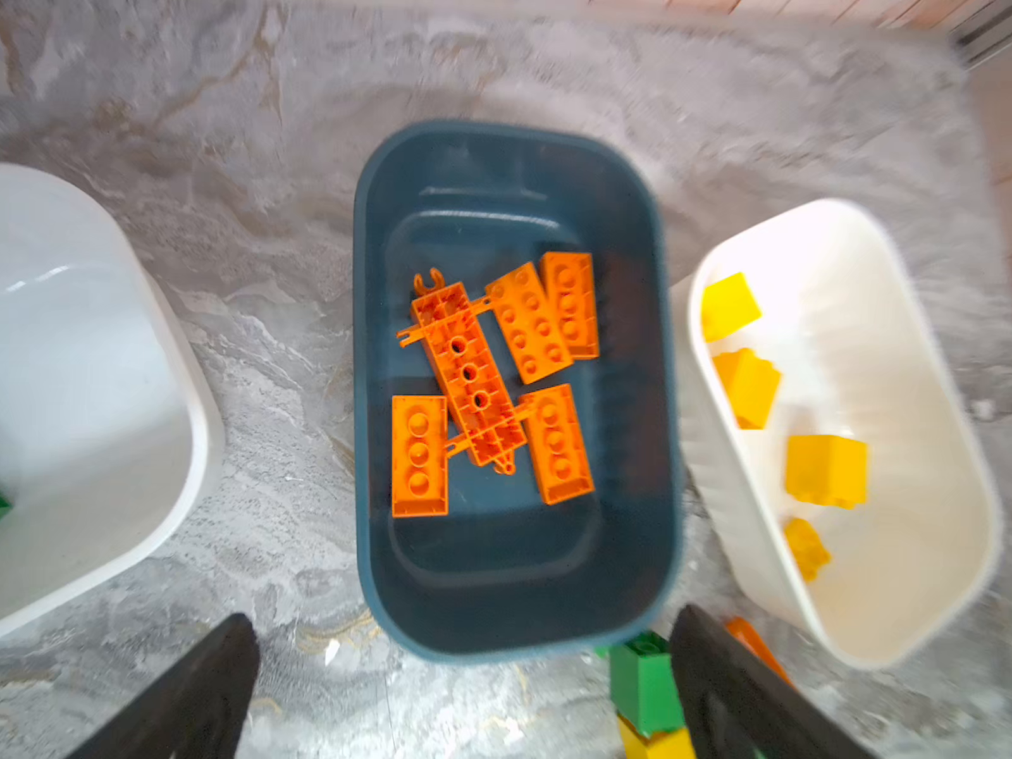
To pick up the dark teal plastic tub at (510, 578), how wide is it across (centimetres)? 16.4 centimetres
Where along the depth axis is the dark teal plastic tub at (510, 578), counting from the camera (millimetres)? I'd say 259 millimetres.
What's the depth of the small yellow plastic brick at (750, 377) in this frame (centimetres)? 27.4 centimetres, roughly.
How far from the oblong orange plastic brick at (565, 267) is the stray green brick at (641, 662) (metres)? About 0.227 metres.
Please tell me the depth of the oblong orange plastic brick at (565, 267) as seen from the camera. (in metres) About 0.277 metres.
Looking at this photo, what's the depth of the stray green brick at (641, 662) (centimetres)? Roughly 24.5 centimetres from the viewpoint.
